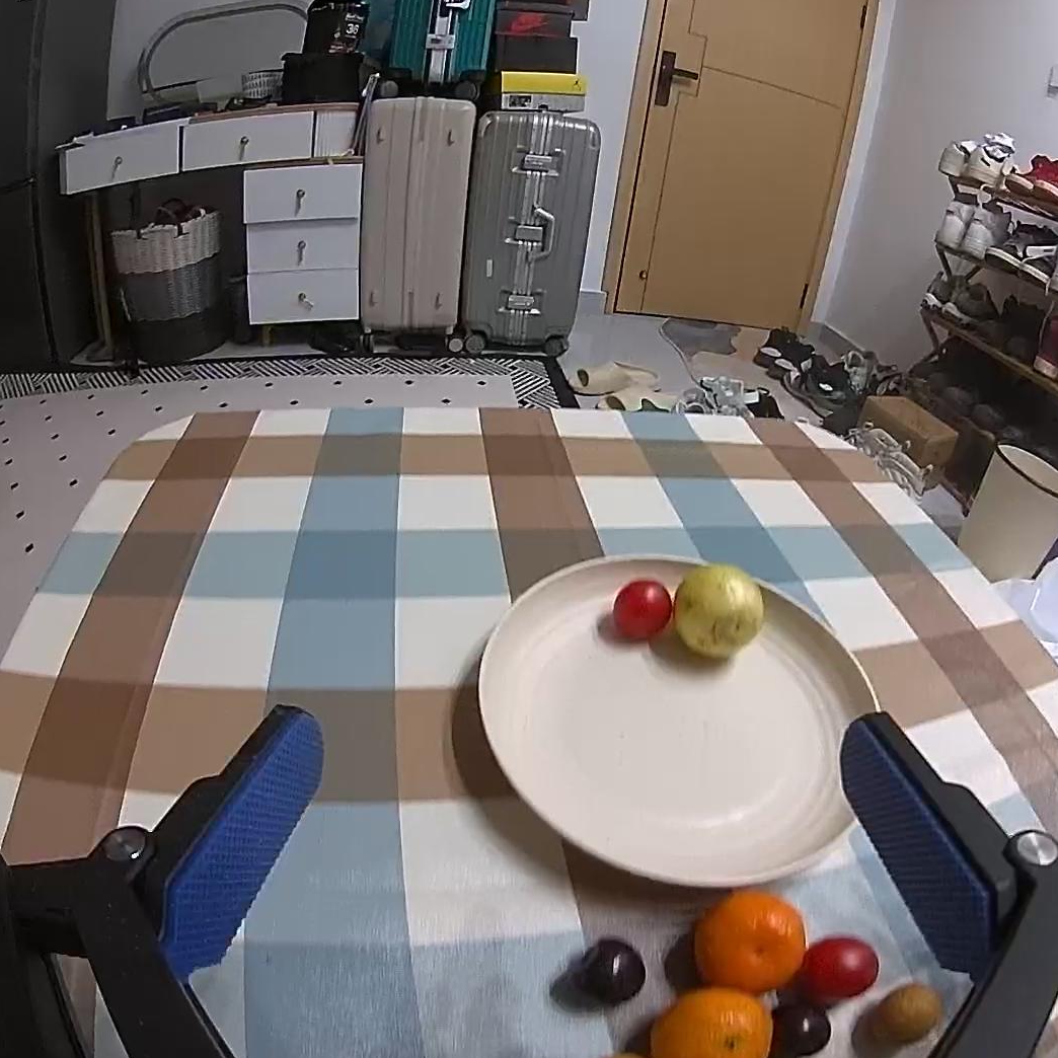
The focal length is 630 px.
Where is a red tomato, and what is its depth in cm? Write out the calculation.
Location: (643, 608)
Edge pixels: (611, 611), (673, 611)
Apparent size = 673 - 611 = 62 px
Real size ≈ 3.2 cm
Distance = focal length · real size / apparent size = 630 · 3.2 / 62 = 32.5 cm
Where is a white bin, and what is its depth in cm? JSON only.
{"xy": [1024, 510], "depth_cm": 106.4}
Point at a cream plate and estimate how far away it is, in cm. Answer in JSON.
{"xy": [679, 758], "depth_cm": 27.4}
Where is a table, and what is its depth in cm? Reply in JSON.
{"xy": [213, 606], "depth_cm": 30.5}
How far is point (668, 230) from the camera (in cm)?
216.8
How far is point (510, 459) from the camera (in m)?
0.48
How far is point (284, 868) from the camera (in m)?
0.20
